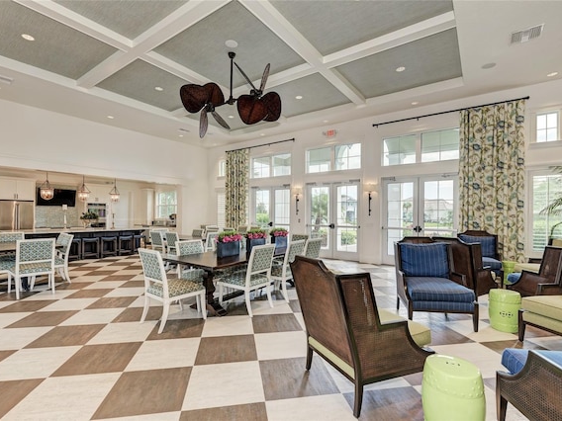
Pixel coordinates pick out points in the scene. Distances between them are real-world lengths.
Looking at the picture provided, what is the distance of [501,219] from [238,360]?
5.56m

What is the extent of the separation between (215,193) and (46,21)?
23.2 ft

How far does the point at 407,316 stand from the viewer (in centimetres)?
365

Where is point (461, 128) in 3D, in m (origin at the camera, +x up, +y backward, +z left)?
(1.70, -5.98, -3.77)

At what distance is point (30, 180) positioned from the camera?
8.65 meters

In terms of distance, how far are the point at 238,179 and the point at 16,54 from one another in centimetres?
595

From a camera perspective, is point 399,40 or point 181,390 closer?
point 181,390

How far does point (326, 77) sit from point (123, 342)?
5.15m

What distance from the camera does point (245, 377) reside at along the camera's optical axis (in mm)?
2292

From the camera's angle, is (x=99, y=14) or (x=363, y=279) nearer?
(x=363, y=279)

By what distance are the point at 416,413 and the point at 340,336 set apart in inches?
28.2

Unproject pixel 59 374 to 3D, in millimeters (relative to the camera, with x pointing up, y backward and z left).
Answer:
(-1341, -2309, 1810)

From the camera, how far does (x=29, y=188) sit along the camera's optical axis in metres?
8.65

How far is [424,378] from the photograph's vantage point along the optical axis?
163 centimetres

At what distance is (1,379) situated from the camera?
7.28ft

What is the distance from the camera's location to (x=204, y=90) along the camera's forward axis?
3.54 meters

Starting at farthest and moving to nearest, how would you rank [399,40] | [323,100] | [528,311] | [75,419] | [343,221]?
[343,221], [323,100], [399,40], [528,311], [75,419]

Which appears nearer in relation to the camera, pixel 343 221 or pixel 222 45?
pixel 222 45

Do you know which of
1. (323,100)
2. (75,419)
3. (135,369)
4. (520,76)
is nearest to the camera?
(75,419)

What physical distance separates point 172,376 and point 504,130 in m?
6.72

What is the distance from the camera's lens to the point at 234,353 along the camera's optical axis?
2.68 meters

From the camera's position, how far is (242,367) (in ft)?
8.00

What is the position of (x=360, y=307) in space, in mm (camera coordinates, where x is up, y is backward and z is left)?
(-617, -1805, -503)
